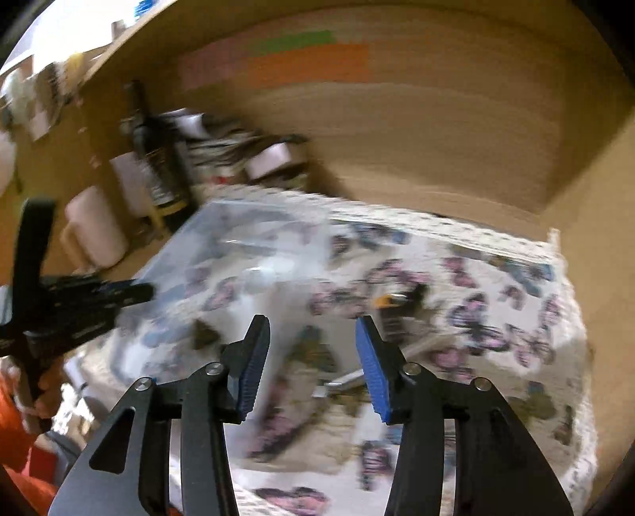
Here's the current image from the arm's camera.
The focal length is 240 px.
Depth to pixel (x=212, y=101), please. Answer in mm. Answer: 382mm
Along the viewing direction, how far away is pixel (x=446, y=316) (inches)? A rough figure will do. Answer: 9in
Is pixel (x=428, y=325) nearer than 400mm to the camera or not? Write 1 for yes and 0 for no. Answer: 1
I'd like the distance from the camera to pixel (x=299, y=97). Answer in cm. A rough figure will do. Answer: 33cm
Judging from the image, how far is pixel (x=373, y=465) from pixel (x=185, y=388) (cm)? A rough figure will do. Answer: 16cm
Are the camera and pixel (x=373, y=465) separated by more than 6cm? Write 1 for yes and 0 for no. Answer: 1
